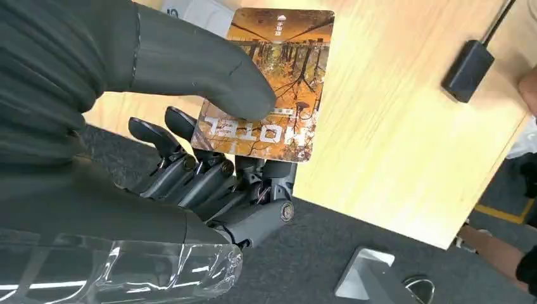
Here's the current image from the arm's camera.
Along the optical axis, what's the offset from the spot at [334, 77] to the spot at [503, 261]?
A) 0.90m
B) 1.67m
A
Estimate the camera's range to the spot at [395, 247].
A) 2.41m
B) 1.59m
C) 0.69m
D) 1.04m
B
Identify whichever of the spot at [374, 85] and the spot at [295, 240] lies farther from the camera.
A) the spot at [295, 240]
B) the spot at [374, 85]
A
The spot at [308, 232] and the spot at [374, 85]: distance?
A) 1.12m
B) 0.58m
A
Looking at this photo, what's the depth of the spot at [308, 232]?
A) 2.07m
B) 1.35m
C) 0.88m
B
